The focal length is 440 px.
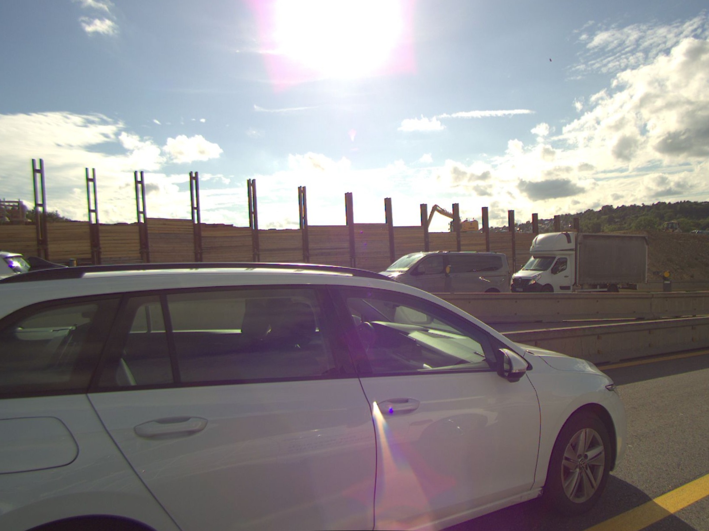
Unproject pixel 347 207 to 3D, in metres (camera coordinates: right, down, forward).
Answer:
(-0.46, -3.53, 27.65)

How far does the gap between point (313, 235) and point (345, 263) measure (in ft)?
9.13

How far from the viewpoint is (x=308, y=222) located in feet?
85.6

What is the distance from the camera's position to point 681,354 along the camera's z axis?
24.5 ft

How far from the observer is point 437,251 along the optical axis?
31436 millimetres

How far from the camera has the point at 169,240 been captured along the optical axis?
22.2 metres

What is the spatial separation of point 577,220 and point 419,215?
19.0 m

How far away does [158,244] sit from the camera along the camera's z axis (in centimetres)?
2195

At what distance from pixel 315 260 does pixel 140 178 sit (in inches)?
397

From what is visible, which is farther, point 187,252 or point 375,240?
point 375,240

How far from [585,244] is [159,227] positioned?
21135 millimetres

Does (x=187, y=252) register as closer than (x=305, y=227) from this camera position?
Yes

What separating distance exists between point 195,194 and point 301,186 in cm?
598

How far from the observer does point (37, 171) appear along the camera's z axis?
1946 centimetres

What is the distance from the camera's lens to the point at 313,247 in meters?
26.3

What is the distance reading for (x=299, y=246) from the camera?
25.8 m

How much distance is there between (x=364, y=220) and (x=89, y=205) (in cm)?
1504

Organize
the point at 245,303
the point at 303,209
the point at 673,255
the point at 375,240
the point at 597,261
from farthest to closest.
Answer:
1. the point at 673,255
2. the point at 375,240
3. the point at 303,209
4. the point at 597,261
5. the point at 245,303

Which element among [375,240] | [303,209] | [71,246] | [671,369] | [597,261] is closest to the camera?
[671,369]

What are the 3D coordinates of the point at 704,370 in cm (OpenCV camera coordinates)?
(529, 153, 644)

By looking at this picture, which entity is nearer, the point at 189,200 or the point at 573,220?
the point at 189,200

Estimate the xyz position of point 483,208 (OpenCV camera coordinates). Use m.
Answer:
(10.09, -4.29, 33.88)

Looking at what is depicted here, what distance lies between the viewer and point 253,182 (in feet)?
80.5
